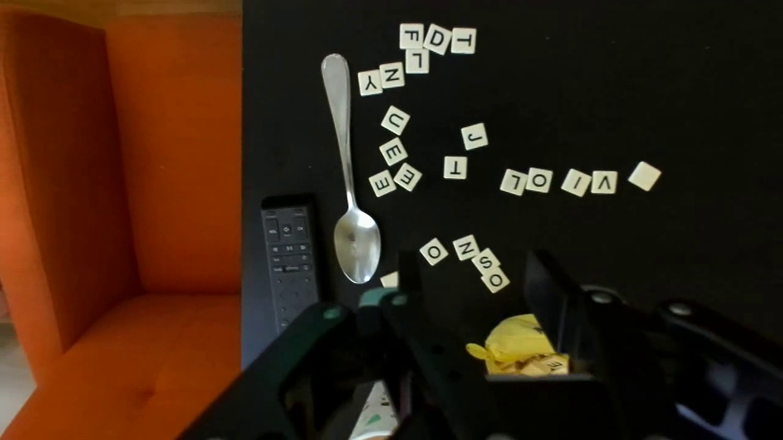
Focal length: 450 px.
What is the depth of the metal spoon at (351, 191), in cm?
38.5
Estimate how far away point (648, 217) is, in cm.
38.1
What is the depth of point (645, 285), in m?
0.393
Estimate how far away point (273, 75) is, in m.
0.385
